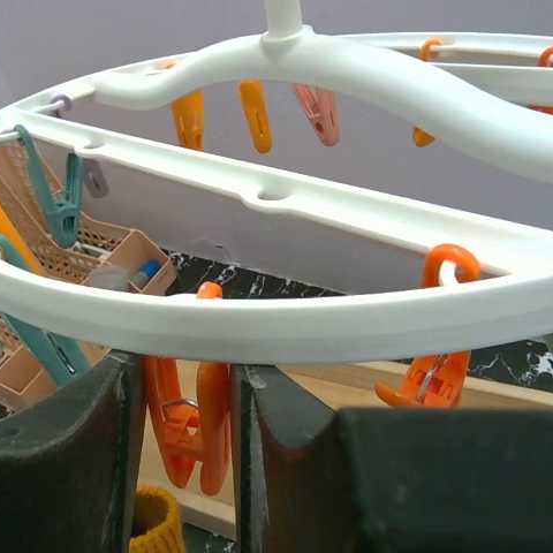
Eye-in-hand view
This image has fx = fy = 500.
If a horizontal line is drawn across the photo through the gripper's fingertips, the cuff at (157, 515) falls below it.
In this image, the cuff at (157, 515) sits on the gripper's left.
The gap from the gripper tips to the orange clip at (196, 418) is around 1 in.
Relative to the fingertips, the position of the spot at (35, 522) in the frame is lower.
